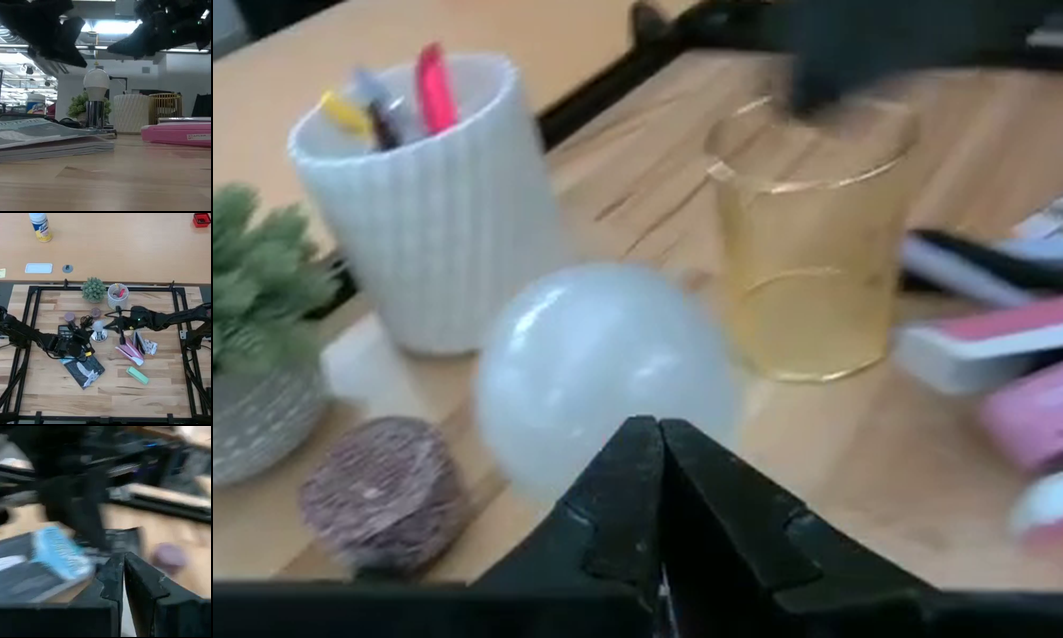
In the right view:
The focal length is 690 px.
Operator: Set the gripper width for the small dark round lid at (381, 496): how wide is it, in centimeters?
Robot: Approx. 5.8 cm
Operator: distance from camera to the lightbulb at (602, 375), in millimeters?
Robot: Approx. 144 mm
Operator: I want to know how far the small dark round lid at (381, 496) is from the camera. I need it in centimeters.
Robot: Approx. 26.1 cm
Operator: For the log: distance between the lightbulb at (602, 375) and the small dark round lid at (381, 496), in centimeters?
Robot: Approx. 15.1 cm
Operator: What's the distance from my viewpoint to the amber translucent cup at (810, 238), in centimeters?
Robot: Approx. 27.0 cm
